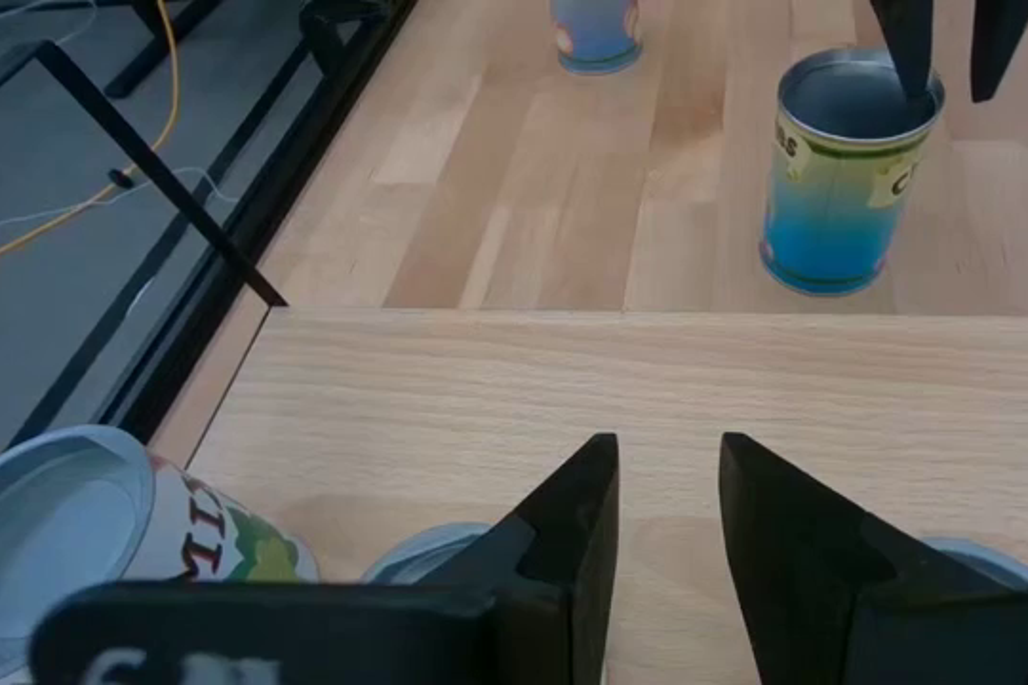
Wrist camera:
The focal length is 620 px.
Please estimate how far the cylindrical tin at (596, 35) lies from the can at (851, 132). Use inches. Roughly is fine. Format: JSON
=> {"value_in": 10}
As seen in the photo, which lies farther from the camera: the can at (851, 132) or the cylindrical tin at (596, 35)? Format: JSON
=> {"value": "cylindrical tin"}
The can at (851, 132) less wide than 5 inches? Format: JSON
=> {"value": true}
